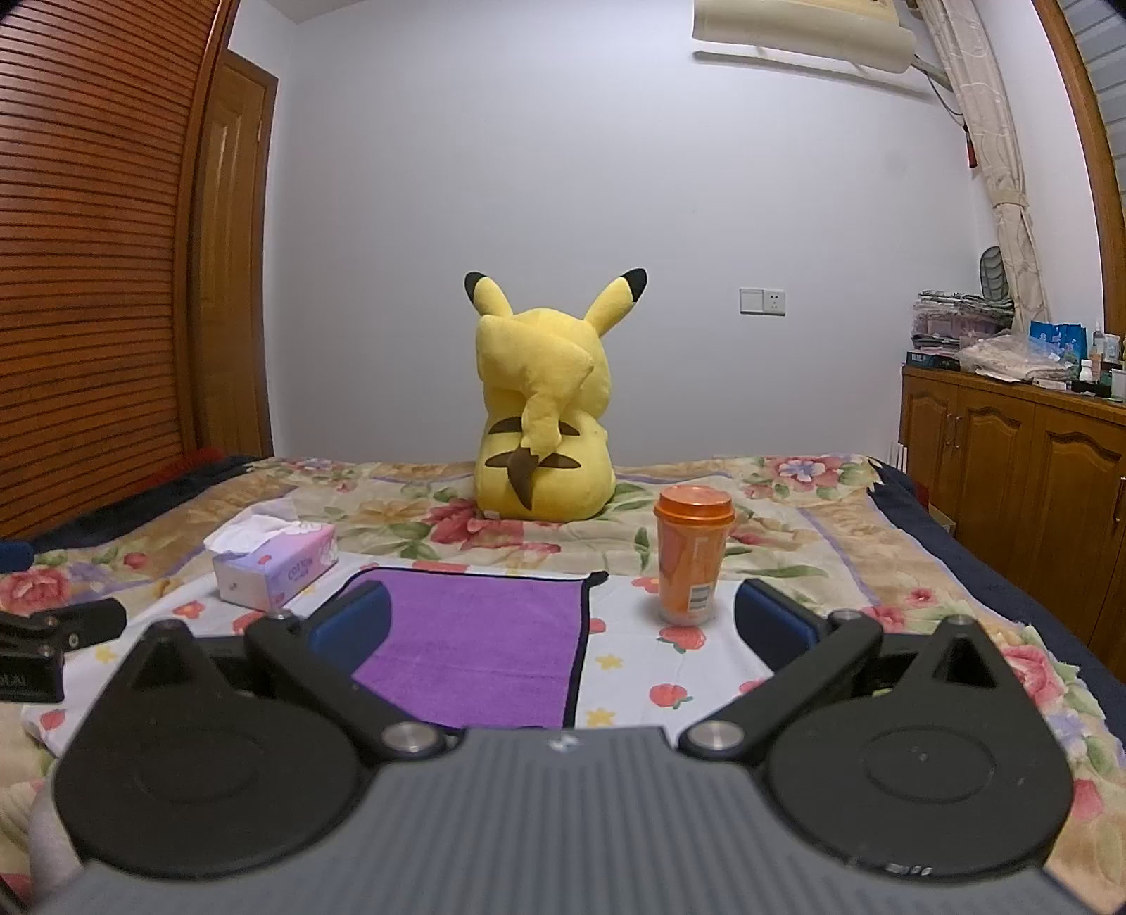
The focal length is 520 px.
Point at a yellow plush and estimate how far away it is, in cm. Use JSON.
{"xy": [541, 360], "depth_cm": 80.3}
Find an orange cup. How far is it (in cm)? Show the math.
Pixel: (694, 516)
Edge pixels: (659, 556), (724, 552)
Size in the image = sqrt((724 - 659)**2 + (556 - 552)**2) = 65 px
Actual size ~ 6.7 cm
Distance = focal length * actual size / size in the image = 520 * 6.7 / 65 = 53.6 cm
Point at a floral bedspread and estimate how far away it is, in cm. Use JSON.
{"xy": [811, 532], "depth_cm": 78.7}
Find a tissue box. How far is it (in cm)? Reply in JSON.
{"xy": [264, 579], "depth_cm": 49.7}
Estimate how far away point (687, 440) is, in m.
1.86
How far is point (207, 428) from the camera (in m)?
1.00
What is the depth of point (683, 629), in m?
0.51
